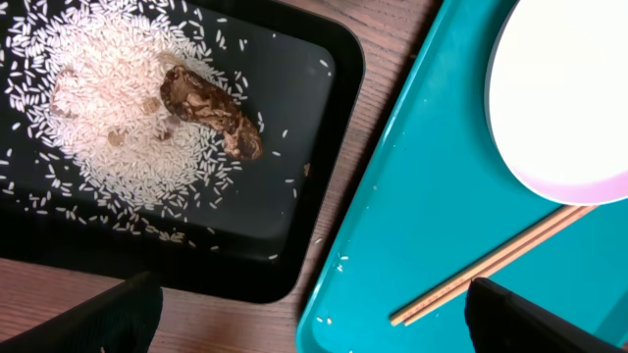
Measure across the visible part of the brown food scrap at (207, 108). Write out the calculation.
Physical span ≈ 6.9 cm
Edge pixels: (165, 78), (261, 148)
Apparent span = sqrt((261 - 165)^2 + (148 - 78)^2) = 119 px
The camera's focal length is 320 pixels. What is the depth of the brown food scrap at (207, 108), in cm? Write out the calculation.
Depth = focal length * physical span / apparent span = 320 * 6.9 / 119 = 18.6 cm
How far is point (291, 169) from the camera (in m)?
0.23
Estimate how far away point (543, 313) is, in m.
0.07
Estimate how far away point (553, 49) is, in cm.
22.0
